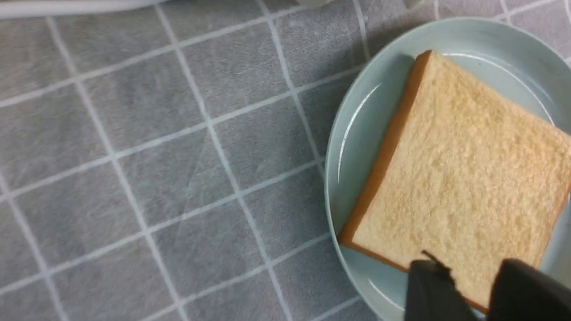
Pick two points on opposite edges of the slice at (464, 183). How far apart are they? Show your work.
Real size ≈ 10.8 cm
Edges: (379, 147), (555, 223)
Size in pixels = √((555 − 379)² + (223 − 147)²) = 192 px
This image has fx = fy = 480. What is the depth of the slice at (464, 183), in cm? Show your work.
Depth = focal length × real size ÷ size in pixels = 480 × 10.8 ÷ 192 = 27.0 cm
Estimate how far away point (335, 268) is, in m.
0.246
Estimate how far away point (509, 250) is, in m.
0.251
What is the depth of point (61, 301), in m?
0.209
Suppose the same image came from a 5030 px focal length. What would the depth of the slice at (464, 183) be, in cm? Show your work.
Depth = focal length × real size ÷ size in pixels = 5030 × 10.8 ÷ 192 = 282.9 cm
